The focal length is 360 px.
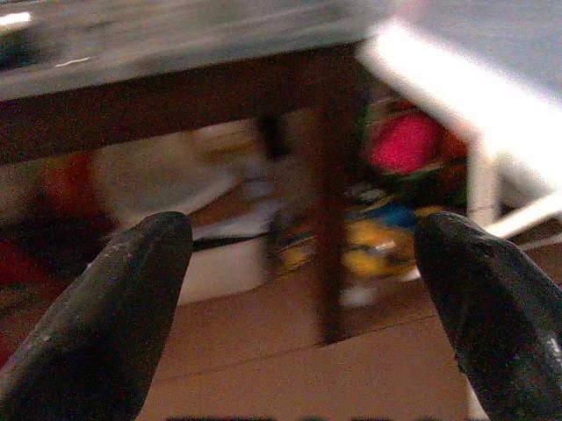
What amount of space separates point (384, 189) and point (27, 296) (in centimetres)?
97.1

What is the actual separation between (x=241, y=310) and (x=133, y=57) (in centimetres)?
69.7

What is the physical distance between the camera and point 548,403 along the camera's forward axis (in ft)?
0.196

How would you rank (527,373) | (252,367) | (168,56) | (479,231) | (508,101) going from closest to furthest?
(527,373) < (479,231) < (508,101) < (168,56) < (252,367)

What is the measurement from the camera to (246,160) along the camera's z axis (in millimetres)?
915

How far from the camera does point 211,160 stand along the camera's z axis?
94.6 centimetres

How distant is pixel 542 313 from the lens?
2.40 inches

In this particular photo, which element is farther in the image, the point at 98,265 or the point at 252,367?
the point at 252,367

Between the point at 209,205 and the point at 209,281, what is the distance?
196 mm

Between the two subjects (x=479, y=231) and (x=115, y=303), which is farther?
(x=479, y=231)

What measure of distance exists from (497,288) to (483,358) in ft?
0.047

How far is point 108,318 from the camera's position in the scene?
6.1 cm

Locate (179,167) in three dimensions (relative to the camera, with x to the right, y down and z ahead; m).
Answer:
(-0.276, -0.110, 0.940)

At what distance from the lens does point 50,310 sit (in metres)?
0.063

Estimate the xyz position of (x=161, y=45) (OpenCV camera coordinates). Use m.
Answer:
(-0.138, -0.184, 0.399)

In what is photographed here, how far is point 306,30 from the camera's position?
1.227ft

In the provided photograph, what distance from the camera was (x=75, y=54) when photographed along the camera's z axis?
0.393m

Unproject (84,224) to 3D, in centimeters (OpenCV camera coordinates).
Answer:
(-51.2, 4.1, 91.3)

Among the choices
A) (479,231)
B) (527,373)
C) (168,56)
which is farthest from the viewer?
(168,56)

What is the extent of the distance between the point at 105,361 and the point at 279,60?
1.190 feet

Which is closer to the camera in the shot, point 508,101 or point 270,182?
point 508,101

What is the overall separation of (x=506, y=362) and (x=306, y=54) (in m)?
0.364

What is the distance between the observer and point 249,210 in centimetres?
88.6
